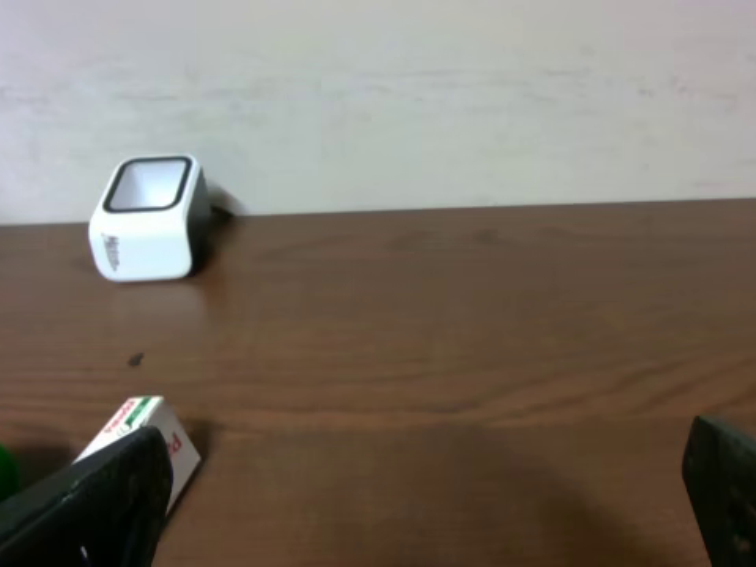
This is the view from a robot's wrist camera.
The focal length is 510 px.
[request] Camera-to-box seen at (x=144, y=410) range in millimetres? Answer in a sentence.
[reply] It's about 265 millimetres away.
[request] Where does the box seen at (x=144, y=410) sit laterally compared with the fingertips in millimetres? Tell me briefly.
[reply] For the box seen at (x=144, y=410): 143 millimetres left.
